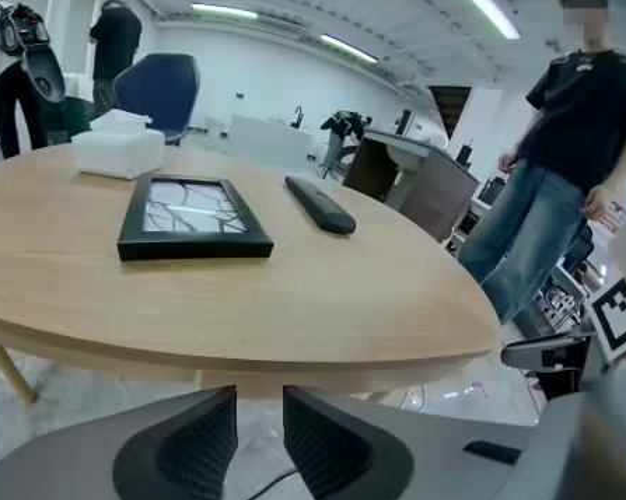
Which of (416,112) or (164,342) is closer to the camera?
(164,342)

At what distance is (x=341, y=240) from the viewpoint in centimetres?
25.9

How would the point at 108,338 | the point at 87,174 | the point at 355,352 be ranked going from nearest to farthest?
the point at 108,338 < the point at 355,352 < the point at 87,174

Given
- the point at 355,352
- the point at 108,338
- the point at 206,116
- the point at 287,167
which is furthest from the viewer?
the point at 206,116

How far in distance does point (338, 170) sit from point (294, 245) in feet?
7.181

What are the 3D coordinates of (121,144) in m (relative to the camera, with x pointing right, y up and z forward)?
(-0.206, 0.132, 0.168)

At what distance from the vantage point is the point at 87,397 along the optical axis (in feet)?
0.719

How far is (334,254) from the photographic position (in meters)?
0.221

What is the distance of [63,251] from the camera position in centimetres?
8.1

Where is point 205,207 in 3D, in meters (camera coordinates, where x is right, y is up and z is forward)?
(-0.098, 0.042, 0.178)

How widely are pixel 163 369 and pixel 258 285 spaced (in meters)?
0.079

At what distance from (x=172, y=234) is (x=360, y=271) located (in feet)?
0.564

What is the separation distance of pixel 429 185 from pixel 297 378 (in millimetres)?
1284

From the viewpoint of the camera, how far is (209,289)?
11.6cm

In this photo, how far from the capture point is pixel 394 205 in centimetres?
131.9

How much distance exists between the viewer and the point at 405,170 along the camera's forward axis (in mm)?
1381

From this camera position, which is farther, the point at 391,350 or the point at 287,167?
the point at 287,167

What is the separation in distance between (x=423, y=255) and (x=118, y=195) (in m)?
0.444

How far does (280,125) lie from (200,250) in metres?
1.981

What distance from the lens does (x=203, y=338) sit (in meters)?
0.089

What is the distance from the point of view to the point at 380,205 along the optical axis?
1.909 feet

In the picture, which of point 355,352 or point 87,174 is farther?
point 87,174

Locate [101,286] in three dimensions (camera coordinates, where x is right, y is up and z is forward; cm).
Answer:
(-11.8, -1.7, 8.0)
